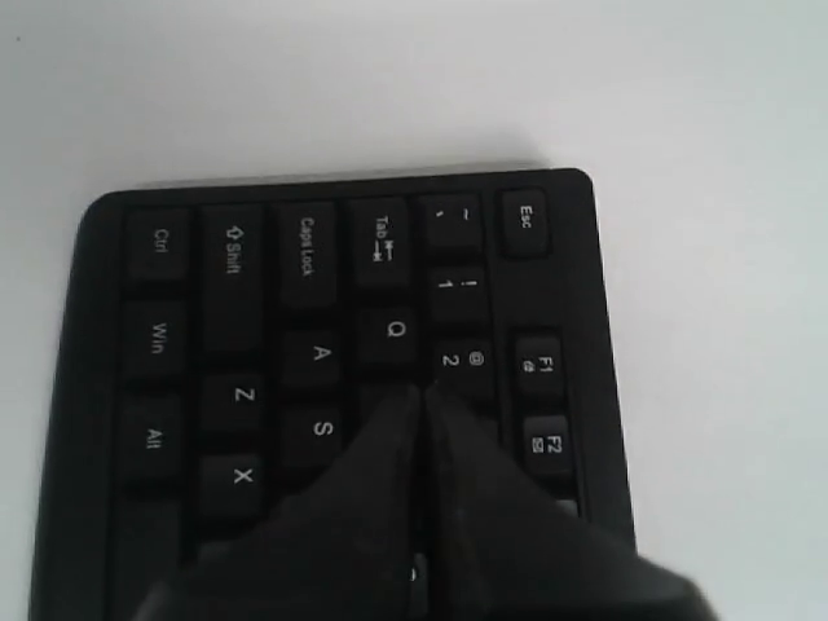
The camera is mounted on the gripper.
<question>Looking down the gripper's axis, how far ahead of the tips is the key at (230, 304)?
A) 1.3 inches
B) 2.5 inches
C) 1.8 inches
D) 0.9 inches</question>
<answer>C</answer>
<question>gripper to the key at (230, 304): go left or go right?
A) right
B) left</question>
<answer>B</answer>
